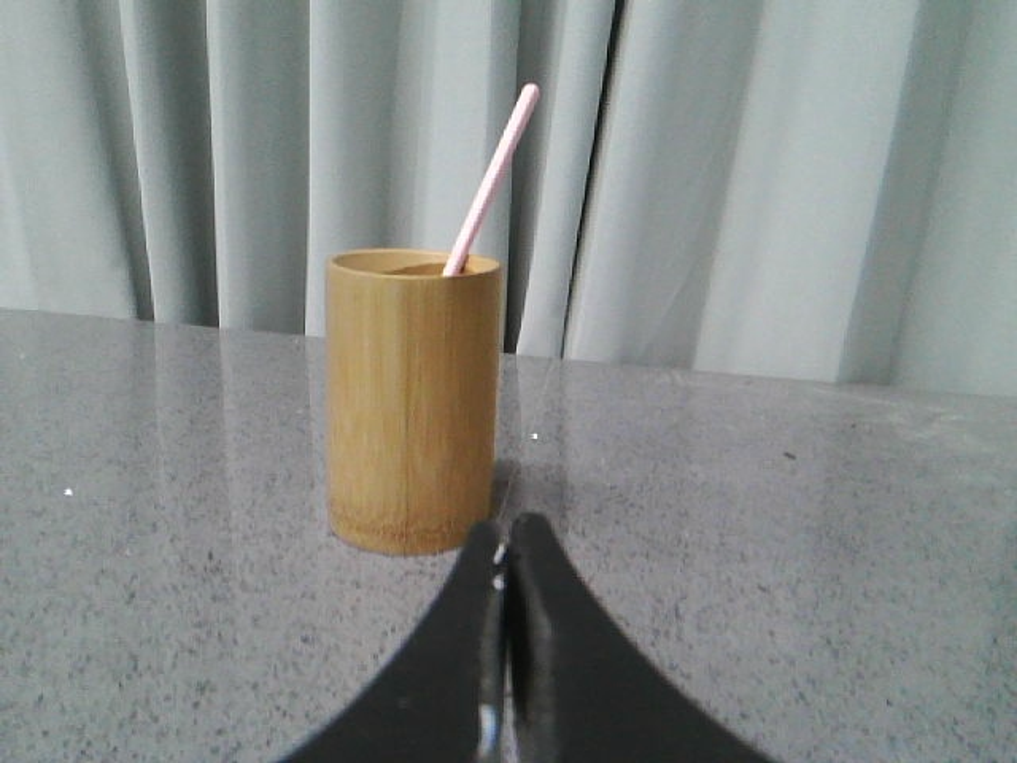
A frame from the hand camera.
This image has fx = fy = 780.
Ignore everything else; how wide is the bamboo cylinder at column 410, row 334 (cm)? 7.5 cm
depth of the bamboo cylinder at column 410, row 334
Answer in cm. 32.2 cm
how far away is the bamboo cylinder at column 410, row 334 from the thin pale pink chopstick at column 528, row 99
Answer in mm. 146 mm
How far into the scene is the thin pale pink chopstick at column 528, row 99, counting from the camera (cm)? 39.0 cm
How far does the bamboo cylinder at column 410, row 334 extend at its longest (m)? 0.148 m
